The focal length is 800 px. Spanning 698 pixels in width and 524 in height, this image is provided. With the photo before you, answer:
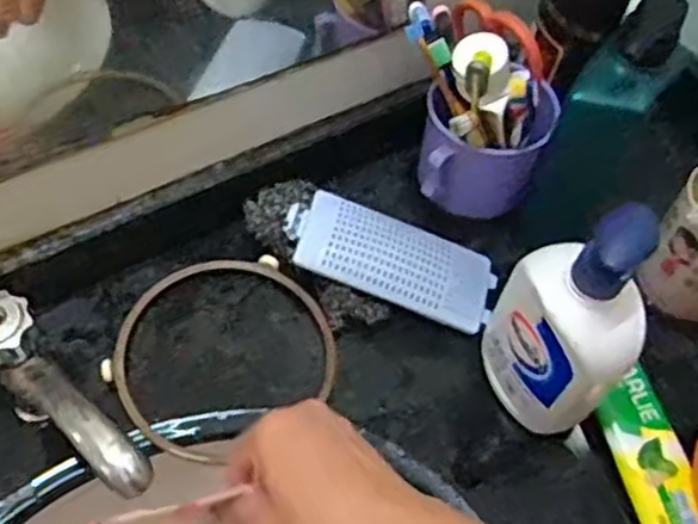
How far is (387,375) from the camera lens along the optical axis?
0.575 m

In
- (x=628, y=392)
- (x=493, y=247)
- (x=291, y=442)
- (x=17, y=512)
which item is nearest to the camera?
(x=291, y=442)

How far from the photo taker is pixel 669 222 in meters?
0.572

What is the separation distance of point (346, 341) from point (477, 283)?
0.115m

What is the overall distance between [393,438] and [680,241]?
24.1 centimetres

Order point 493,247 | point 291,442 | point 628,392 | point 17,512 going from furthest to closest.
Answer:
point 493,247 → point 628,392 → point 17,512 → point 291,442

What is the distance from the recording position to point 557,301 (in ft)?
1.533

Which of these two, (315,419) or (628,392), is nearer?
(315,419)

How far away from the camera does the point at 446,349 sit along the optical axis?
0.584 m

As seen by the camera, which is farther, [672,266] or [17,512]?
[672,266]

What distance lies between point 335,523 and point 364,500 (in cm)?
1.8

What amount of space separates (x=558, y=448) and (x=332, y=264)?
19.9 centimetres

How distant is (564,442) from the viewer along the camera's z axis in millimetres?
550

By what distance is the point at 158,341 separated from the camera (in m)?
0.569

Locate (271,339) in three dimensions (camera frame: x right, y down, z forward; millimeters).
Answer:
(-56, 56, 583)

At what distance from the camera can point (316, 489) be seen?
399 mm

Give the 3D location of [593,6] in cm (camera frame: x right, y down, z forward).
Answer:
(16.5, -17.2, 54.5)

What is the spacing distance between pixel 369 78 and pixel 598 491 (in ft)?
1.087

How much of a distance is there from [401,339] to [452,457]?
0.291ft

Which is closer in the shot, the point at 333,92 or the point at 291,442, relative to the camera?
the point at 291,442

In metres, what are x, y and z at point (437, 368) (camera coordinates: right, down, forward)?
(0.063, 0.076, 0.580)

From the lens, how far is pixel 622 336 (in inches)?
18.34

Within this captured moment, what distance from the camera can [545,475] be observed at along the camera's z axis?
0.548m
